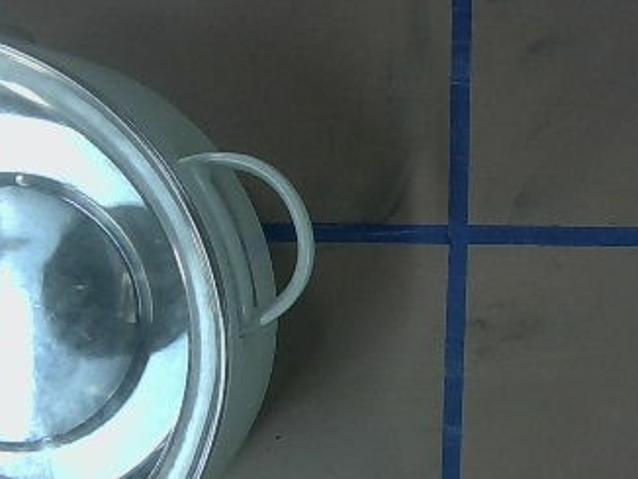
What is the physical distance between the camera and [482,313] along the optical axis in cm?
46.4

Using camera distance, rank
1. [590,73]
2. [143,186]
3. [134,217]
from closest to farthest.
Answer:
[143,186]
[134,217]
[590,73]

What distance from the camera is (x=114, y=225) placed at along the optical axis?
42.6cm

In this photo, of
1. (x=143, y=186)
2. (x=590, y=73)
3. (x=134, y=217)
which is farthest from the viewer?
(x=590, y=73)

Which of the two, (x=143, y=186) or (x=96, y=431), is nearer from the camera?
(x=143, y=186)

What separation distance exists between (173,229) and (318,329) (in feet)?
0.480

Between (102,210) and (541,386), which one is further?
(541,386)

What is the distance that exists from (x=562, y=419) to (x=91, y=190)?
26.1 centimetres

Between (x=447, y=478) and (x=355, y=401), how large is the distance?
0.210 feet

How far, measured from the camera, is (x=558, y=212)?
1.500ft

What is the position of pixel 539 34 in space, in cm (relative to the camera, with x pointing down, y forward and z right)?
(-10.4, 45.3, 11.1)

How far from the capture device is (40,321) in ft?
1.438

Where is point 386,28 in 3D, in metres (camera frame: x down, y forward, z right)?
(-0.106, 0.461, 0.034)

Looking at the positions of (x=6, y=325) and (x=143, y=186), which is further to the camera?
(x=6, y=325)

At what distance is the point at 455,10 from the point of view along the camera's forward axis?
457 mm

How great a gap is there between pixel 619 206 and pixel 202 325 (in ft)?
0.753

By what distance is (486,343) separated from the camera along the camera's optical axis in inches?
18.29

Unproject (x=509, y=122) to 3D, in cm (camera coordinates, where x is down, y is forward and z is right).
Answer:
(-6.0, 45.7, 9.7)

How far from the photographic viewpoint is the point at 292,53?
466 millimetres

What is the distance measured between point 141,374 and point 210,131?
0.129 meters

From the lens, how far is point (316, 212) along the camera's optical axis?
47.0 cm

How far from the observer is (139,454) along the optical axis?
0.412m

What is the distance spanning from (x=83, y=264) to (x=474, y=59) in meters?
0.216
